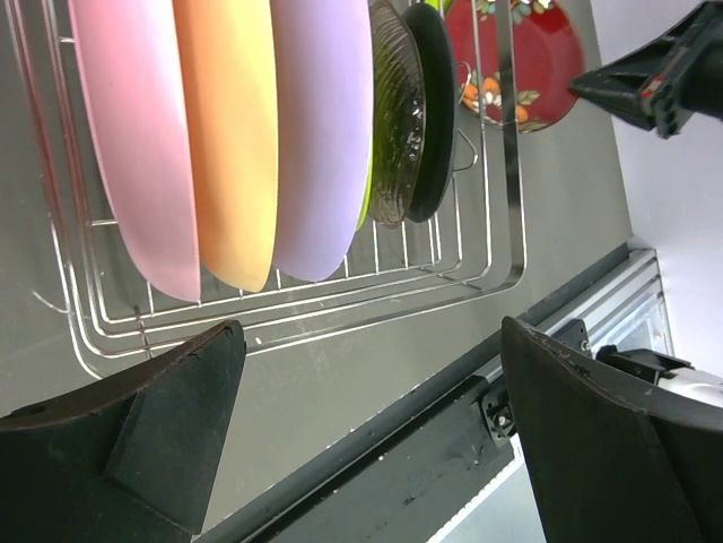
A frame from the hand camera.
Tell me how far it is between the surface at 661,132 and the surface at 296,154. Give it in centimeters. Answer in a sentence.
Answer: My estimate is 38.9 cm.
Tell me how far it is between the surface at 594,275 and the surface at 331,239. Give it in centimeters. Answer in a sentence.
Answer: My estimate is 53.9 cm.
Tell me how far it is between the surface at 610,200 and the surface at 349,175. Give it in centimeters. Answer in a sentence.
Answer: My estimate is 56.2 cm.
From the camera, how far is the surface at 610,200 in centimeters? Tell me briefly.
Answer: 61.1 cm.
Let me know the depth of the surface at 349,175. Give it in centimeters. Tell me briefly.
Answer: 17.3 cm, roughly.
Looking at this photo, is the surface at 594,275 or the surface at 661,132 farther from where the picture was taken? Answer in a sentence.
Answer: The surface at 594,275 is further away.
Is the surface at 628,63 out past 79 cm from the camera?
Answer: no
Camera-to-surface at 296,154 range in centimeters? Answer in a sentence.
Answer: That's 17.4 cm.
